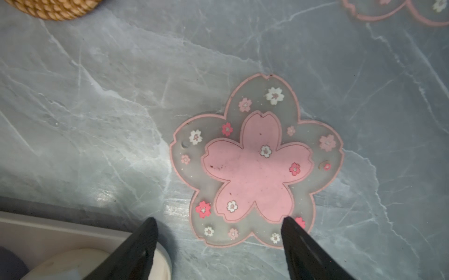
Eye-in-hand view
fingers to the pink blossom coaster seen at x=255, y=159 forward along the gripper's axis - 2.2 inches
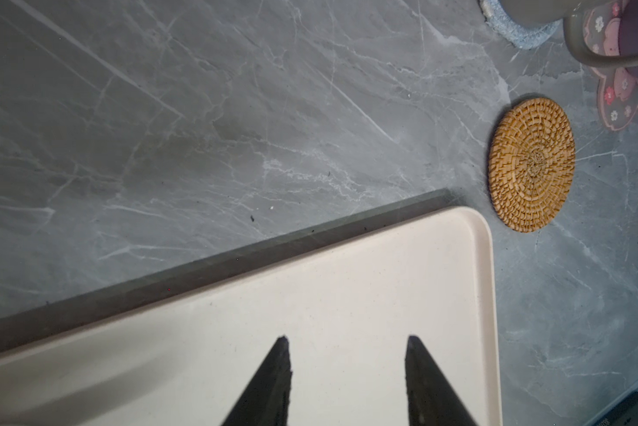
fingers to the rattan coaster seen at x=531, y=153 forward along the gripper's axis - 6.7 inches
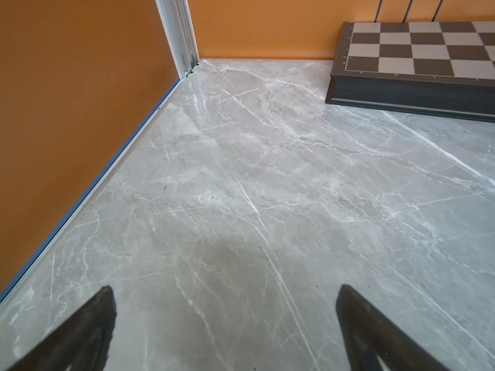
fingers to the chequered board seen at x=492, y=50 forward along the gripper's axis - 8.8 inches
